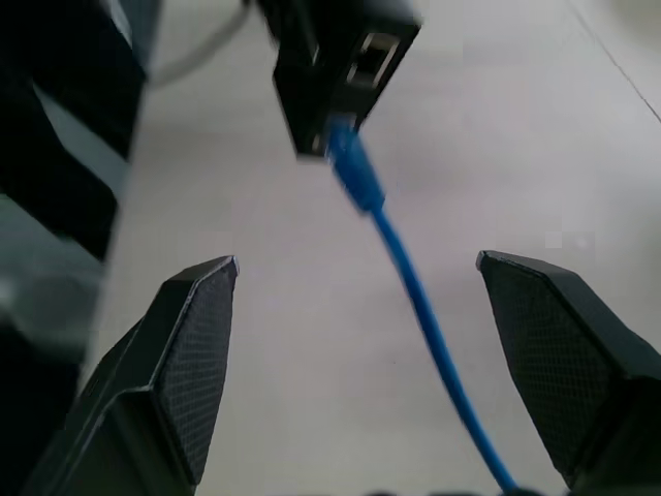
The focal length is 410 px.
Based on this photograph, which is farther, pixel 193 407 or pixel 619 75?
pixel 619 75

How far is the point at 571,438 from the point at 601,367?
0.015 metres

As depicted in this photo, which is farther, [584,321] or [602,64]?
[602,64]

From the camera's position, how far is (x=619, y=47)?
362 millimetres

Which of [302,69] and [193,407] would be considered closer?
[193,407]

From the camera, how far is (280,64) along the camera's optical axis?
144mm

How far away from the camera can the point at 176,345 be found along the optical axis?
6.4cm

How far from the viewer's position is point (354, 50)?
11.6 centimetres

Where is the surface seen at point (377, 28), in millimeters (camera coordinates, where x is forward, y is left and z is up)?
(112, -15, 61)

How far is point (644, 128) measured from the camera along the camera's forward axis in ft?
1.001

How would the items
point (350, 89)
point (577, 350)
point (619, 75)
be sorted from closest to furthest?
1. point (577, 350)
2. point (350, 89)
3. point (619, 75)

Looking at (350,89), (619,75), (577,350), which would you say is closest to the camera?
(577,350)

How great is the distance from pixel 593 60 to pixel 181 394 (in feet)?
1.417

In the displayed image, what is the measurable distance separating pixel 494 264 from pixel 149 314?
0.075 m

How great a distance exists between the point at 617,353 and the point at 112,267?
10.69 inches

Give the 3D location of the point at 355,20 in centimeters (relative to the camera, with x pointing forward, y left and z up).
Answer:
(11.3, -0.9, 6.3)

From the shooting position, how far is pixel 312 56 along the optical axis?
0.126 m

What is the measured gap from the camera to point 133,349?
6.3 centimetres

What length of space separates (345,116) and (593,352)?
100mm

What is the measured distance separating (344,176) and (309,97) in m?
0.031

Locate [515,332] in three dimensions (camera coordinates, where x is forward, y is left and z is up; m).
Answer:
(0.086, -0.040, -0.018)

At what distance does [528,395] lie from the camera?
0.264ft

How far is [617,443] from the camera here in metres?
0.061
